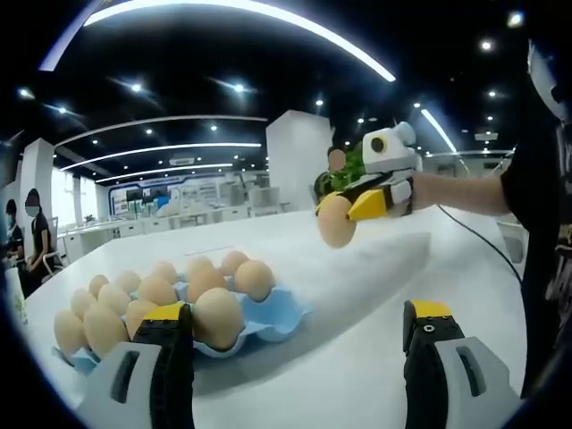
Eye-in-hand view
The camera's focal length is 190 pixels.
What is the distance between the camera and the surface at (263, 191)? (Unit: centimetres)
Approximately 308.7 centimetres.

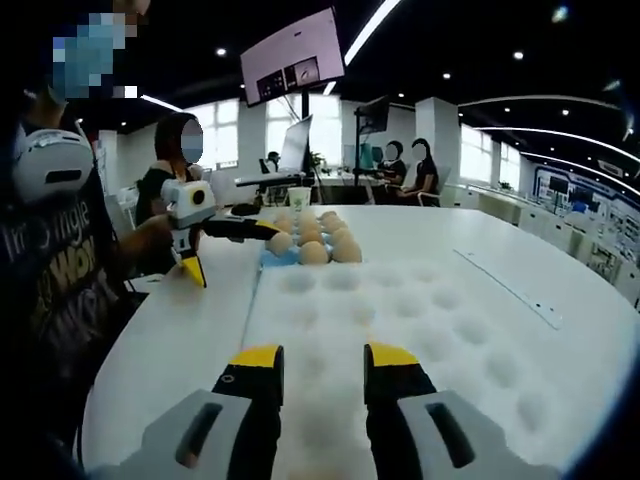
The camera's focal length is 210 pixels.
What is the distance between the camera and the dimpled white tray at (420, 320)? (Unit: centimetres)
Approximately 16.9 centimetres.

